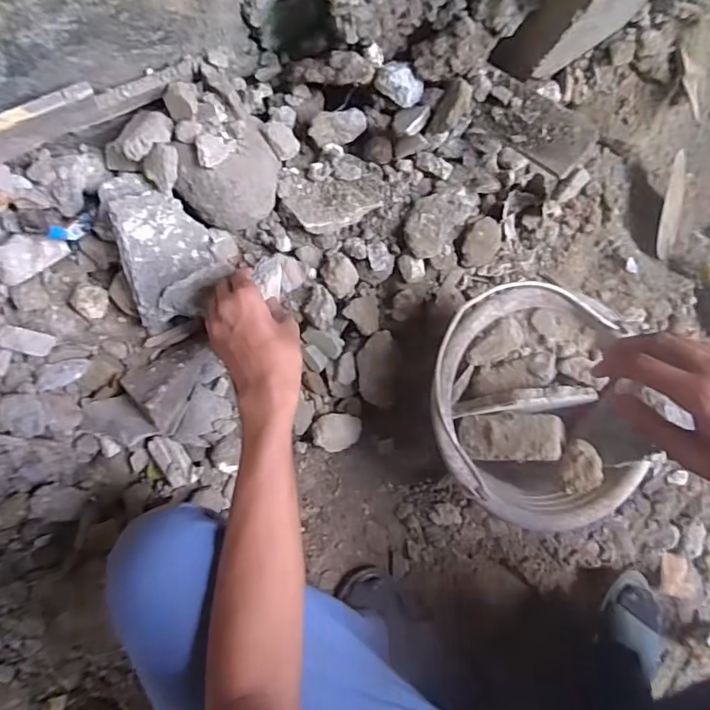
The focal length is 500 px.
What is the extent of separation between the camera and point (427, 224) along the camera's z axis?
57.3cm

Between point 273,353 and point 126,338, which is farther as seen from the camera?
point 126,338

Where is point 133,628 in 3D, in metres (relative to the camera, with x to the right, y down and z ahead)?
(-0.169, 0.209, 0.384)

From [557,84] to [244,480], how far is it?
0.556 meters

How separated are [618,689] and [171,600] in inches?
21.88

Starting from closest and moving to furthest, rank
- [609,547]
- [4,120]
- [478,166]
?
1. [4,120]
2. [478,166]
3. [609,547]

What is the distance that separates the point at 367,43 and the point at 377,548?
1.979ft

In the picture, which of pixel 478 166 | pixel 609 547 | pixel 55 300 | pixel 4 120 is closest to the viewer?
pixel 4 120

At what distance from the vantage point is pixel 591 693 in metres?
0.614

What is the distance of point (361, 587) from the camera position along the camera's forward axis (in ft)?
2.080

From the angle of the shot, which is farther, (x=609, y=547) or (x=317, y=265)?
(x=609, y=547)

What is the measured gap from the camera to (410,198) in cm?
58.5

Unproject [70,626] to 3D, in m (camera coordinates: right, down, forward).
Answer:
(-0.310, 0.297, 0.550)

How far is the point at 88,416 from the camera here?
58.6 cm

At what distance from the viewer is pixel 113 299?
0.550m

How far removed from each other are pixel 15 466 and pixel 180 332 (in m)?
0.220

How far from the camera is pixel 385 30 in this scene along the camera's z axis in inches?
19.81

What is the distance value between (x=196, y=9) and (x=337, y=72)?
143 mm

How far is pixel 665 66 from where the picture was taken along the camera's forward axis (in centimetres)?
57.5

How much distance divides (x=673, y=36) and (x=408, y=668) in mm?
812

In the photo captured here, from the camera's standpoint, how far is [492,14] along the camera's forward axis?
494mm

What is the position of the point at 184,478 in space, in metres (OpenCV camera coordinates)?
(-0.207, 0.150, 0.610)

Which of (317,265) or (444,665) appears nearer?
(317,265)
